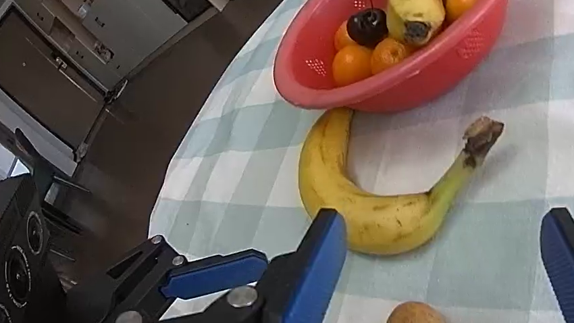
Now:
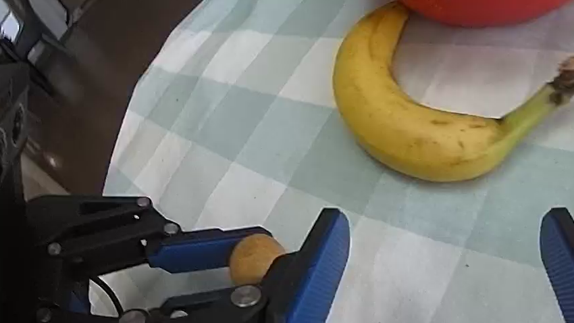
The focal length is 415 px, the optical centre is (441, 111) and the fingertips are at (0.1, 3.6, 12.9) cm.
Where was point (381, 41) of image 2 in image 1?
[330, 144]
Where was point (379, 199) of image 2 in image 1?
[355, 277]
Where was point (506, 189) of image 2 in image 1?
[449, 248]
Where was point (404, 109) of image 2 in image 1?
[351, 202]
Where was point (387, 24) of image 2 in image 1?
[334, 126]
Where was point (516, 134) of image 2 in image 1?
[444, 201]
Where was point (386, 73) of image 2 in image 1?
[338, 171]
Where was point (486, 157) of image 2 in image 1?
[421, 227]
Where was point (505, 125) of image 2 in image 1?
[432, 196]
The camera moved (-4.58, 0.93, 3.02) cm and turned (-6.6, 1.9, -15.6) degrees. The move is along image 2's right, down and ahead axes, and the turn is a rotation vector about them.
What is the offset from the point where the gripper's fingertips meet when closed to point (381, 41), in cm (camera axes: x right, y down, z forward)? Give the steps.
In image 1: (330, 144)
Lens distortion: small
Corrected for the turn = (330, 144) rotated by (6.6, -1.9, 15.6) degrees = (317, 63)
Disparity in x = 317 − 381 = -64 px
Pixels from centre = 317 − 441 = -124 px
Depth = (focal length × move right − pixels from centre × move ahead) / disparity = (415 × (-4.58) − (-124) × 3.02) / (-64) = (-1900.7 − (-374.48)) / (-64) = -1526.22 / (-64) = 23.8 cm
Right of the camera ≈ -3.6 cm
Down from the camera ≈ -4.1 cm
Offset = (right, down, depth) − fingertips = (-3.6, -4.1, 23.8) − (0.1, 3.6, 12.9) = (-3.7, -7.7, 10.9) cm
Is that point where the fingertips would close? no
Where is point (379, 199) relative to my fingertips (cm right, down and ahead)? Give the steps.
In image 1: (355, 277)
Lens distortion: too large to triangulate
Estimated depth ≈ 19.0 cm
Right of the camera = (x − centre x) × depth / focal length = (379 − 441) × 19.0 / 415 = -2.8 cm
Down from the camera = (y − centre y) × depth / focal length = (199 − 111) × 19.0 / 415 = 4.0 cm
Offset = (right, down, depth) − fingertips = (-2.8, 4.0, 19.0) − (0.1, 3.6, 12.9) = (-2.9, 0.4, 6.1) cm
Is that point where the fingertips would close? no
